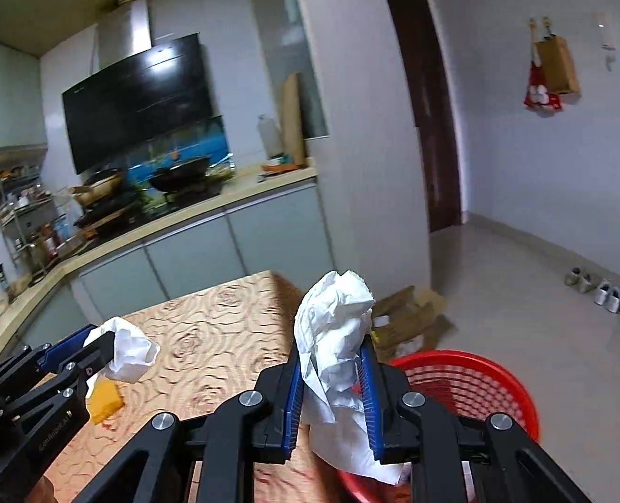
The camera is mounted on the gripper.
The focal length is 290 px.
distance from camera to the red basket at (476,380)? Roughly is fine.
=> 27 cm
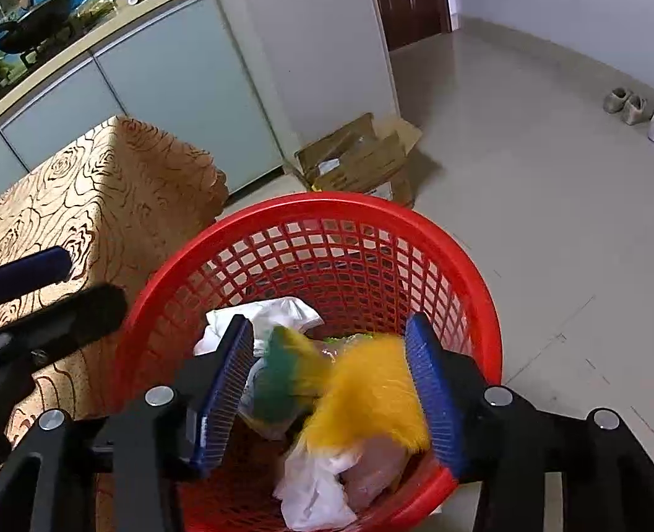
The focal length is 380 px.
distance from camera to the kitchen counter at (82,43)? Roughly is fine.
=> 73 cm
